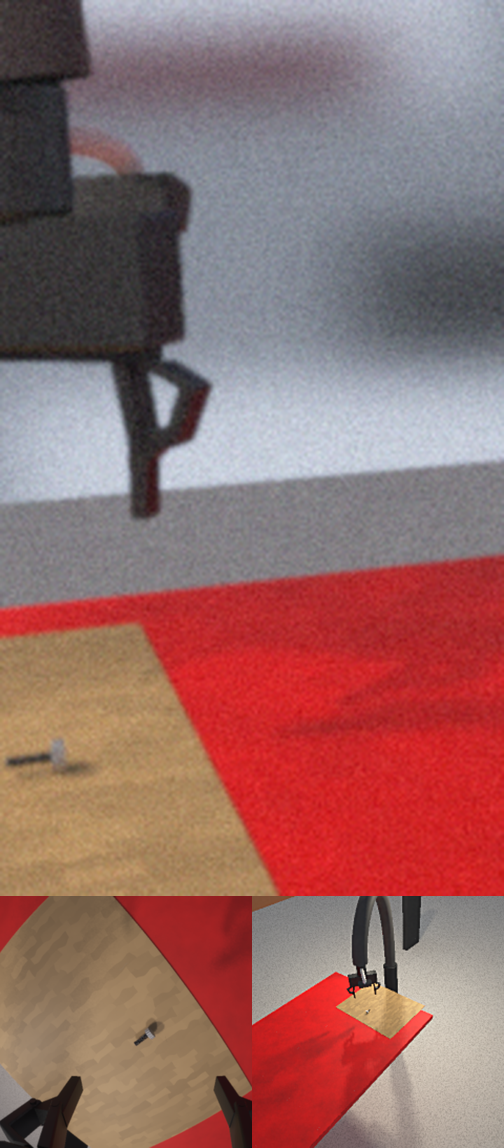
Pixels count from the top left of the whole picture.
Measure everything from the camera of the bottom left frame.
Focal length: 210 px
> How far forward until the jaws are level with the bolt?
10.7 centimeters.
> How far across, left or right, is the bolt from the jaws?
0.4 centimeters to the left.
